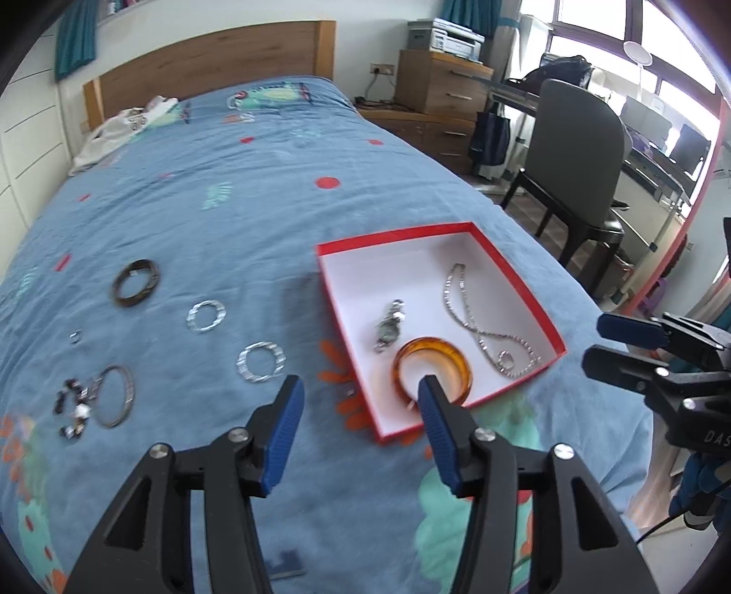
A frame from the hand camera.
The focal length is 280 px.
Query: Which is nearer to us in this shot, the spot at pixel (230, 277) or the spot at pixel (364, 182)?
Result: spot at pixel (230, 277)
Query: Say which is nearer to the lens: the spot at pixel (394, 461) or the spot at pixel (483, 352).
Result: spot at pixel (394, 461)
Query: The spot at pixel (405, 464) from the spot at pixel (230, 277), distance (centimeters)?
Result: 26.6
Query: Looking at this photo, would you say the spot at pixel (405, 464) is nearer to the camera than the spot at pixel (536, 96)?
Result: yes
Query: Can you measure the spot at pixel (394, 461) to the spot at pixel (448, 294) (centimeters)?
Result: 19.1
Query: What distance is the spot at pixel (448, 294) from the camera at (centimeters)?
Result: 30.9
